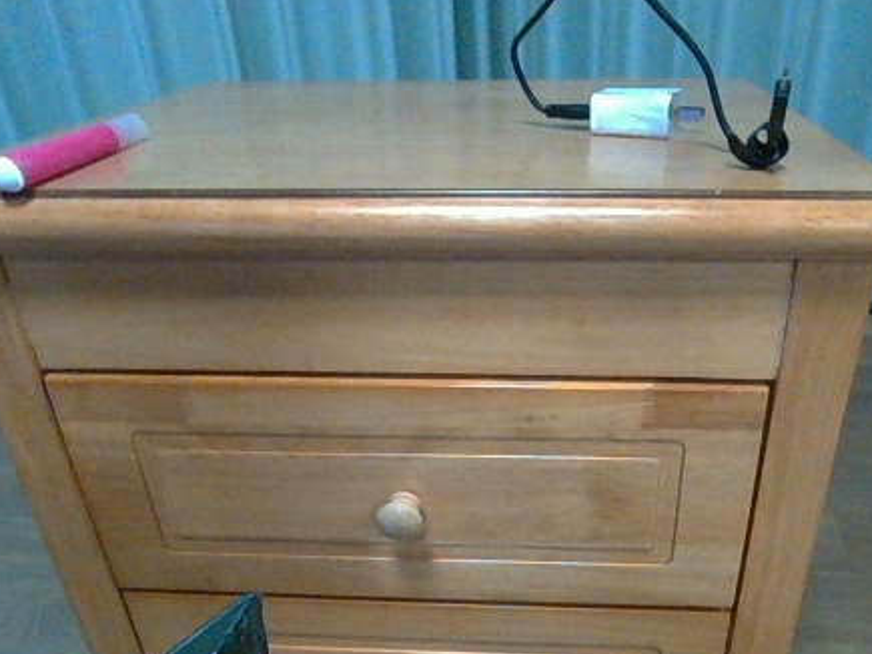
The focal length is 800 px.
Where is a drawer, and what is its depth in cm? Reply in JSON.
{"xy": [578, 492], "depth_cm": 42.4}
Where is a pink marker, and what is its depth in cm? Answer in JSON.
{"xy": [25, 167], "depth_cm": 36.1}
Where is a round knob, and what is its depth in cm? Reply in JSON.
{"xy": [399, 518], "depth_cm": 41.5}
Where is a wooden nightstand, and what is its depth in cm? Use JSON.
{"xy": [466, 378], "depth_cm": 39.8}
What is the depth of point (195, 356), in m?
0.40
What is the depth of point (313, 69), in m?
1.14
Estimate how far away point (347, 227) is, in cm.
34.6
